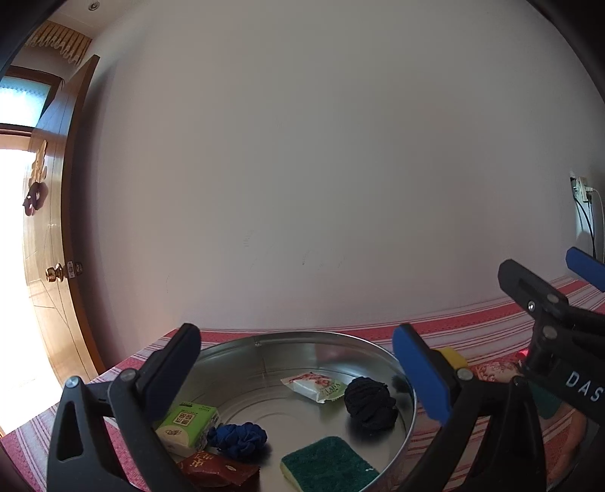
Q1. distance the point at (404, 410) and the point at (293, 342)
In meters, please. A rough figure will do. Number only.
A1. 0.16

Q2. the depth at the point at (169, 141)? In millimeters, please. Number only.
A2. 501

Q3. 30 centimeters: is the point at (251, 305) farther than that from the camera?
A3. yes

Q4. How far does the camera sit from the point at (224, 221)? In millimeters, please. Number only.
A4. 498

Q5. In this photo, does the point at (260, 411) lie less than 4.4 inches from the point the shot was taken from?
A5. no

